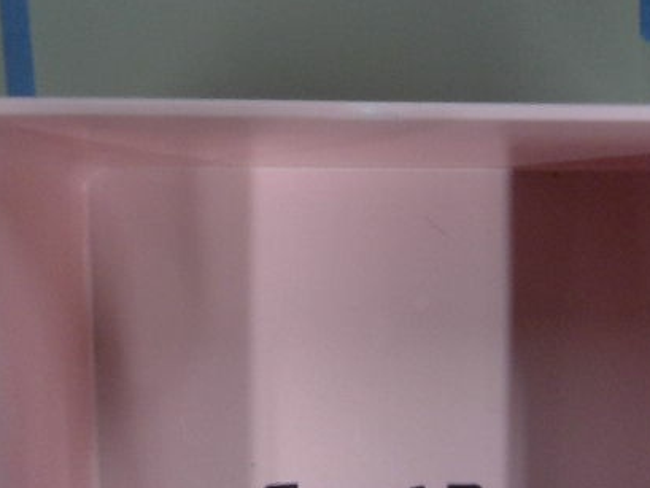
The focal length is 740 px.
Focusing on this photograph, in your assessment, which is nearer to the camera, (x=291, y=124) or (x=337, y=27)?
(x=291, y=124)

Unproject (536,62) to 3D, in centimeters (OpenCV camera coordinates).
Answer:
(7.8, -6.7, 27.7)

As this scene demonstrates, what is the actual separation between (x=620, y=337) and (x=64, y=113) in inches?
8.48

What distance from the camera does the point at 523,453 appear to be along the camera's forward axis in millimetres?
282

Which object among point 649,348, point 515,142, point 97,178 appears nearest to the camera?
point 515,142

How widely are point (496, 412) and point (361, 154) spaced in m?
0.114

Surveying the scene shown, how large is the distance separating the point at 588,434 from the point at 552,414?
1.7 cm

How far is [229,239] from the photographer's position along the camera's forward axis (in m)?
0.268

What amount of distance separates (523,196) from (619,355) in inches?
2.83

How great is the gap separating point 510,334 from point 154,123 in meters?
0.160

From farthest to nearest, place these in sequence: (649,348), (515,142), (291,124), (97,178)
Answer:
(649,348)
(97,178)
(515,142)
(291,124)

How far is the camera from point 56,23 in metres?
0.263

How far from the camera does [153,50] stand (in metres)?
0.266

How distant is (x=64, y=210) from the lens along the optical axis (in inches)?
9.80

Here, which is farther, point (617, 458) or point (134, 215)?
point (617, 458)

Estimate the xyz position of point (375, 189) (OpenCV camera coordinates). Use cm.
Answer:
(1.9, -2.0, 27.2)

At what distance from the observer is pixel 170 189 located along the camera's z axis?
0.265 m

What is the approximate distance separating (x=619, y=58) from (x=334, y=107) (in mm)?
152

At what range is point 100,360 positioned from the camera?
265 millimetres

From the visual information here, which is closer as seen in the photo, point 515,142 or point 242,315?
point 515,142

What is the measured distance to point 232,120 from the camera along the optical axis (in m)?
0.181

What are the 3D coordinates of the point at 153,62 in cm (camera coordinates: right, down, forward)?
(-6.2, -6.5, 26.6)

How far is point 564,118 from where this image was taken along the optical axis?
7.10 inches
